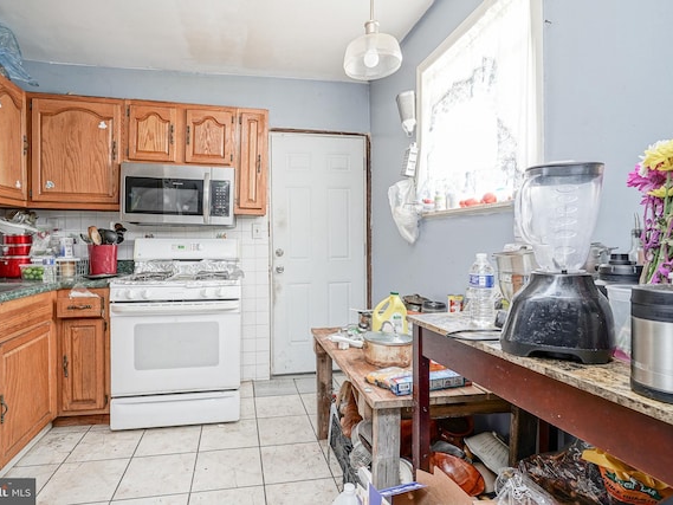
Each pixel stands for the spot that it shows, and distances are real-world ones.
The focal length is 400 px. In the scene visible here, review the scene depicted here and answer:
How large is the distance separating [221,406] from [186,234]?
1.42 metres

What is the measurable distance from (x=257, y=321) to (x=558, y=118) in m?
2.68

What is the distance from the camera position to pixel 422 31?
2.56m

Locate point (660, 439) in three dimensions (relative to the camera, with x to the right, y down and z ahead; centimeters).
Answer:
(42, 24, 53)

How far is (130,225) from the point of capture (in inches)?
125

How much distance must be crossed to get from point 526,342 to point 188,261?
2680mm

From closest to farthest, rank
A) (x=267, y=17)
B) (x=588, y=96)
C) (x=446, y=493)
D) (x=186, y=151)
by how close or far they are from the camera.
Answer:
(x=446, y=493) → (x=588, y=96) → (x=267, y=17) → (x=186, y=151)

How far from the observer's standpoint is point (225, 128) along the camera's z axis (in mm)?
3050

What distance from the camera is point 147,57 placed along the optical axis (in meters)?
3.05

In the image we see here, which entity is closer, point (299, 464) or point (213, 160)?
point (299, 464)

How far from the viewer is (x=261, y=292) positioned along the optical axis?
3.44 m

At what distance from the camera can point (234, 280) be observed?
2690 millimetres

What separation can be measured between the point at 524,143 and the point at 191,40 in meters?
2.35

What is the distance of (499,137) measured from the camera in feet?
6.06

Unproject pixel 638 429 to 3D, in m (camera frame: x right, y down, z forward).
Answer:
(0.41, 0.24, 0.56)

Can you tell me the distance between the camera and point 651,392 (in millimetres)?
537

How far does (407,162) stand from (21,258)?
2633mm

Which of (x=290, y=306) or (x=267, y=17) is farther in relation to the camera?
(x=290, y=306)

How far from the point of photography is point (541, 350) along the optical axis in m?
0.73

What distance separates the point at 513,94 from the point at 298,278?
90.1 inches

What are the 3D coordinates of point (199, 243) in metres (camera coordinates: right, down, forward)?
(-1.03, -0.07, 3.03)

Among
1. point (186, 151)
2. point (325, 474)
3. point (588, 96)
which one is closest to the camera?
point (588, 96)
